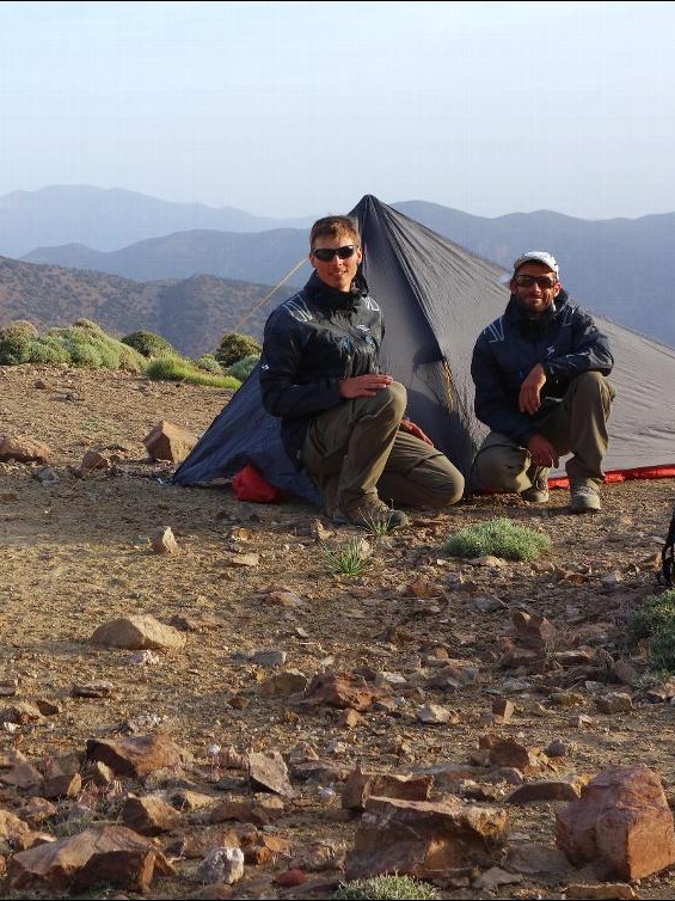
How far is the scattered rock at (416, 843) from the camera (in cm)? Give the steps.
Endpoints: (353, 837), (508, 837)
Physical span ≈ 37.9 cm
Span in pixels = 508 − 353 = 155 px
Focal length ≈ 1220 px
Depth = focal length × physical span / span in pixels = 1220 × 37.9 / 155 = 298.3 cm
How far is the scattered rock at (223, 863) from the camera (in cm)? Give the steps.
Endpoints: (197, 867), (244, 867)
Physical span ≈ 11.6 cm
Span in pixels = 244 − 197 = 47 px
Depth = focal length × physical span / span in pixels = 1220 × 11.6 / 47 = 301.1 cm
